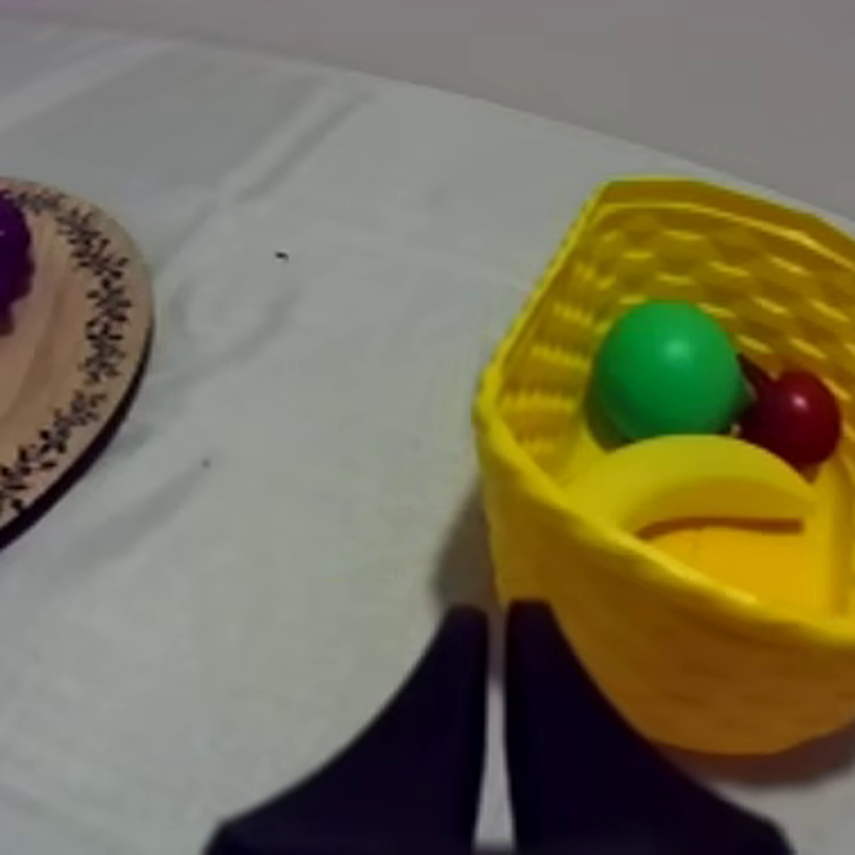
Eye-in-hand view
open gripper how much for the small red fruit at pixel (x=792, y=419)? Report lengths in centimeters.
around 4.1 centimeters
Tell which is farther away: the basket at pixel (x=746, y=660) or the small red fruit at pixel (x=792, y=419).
the small red fruit
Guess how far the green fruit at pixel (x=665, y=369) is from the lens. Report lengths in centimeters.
around 35.7 centimeters
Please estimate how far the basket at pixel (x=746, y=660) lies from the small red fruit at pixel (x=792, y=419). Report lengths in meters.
around 0.173 meters
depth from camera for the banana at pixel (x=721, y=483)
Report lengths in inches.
around 13.9 inches
